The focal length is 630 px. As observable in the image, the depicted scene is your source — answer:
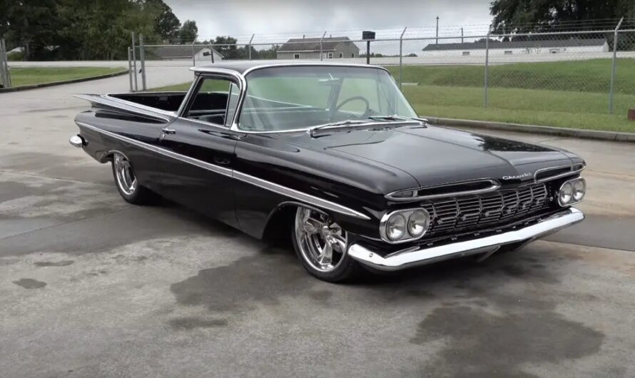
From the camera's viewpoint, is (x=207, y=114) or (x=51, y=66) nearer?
(x=207, y=114)

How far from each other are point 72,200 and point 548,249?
15.7 ft

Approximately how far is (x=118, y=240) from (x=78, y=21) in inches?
2401

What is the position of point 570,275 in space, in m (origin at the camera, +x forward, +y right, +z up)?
(4.40, 1.76, -0.60)

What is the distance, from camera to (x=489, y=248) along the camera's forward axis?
390 centimetres

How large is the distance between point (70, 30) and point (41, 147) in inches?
2147

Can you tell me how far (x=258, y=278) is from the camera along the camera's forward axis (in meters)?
4.39

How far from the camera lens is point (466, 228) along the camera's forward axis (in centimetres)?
396

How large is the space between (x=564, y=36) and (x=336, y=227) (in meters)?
52.5

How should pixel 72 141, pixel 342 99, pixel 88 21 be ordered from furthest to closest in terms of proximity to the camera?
1. pixel 88 21
2. pixel 72 141
3. pixel 342 99

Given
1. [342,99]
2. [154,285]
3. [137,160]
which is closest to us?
[154,285]

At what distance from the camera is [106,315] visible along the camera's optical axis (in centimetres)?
378

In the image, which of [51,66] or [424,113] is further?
[51,66]

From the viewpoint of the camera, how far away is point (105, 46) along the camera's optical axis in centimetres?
5906

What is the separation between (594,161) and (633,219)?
3.15 meters

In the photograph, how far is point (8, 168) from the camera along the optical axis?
8.48 meters

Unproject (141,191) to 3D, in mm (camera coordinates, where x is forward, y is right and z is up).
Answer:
(6301, -1755, -25)

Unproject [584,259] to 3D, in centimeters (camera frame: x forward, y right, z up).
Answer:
(475, 201, -53)

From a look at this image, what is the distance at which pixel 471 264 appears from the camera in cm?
462

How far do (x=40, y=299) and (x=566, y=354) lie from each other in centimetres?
315

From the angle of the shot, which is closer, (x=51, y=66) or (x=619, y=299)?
(x=619, y=299)

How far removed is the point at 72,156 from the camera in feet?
31.0

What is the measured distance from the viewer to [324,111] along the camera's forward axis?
4934mm
